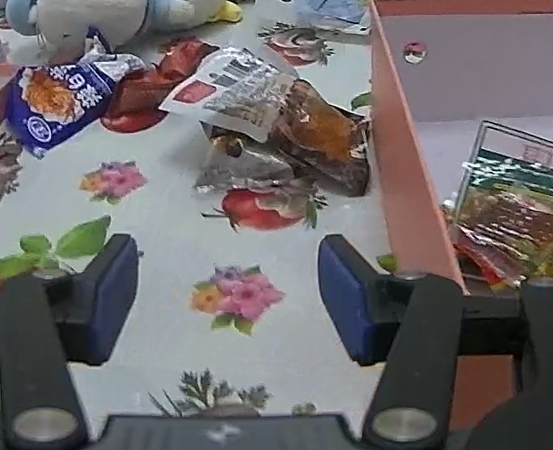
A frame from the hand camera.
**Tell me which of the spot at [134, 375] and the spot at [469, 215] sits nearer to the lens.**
Going with the spot at [134, 375].

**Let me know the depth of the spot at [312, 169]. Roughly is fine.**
It's about 19 inches away.

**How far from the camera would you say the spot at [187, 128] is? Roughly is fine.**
Approximately 22 inches.

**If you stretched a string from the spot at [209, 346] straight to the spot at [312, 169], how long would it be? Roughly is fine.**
It's about 7 inches.

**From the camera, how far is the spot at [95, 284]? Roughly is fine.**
Roughly 4 inches from the viewpoint.

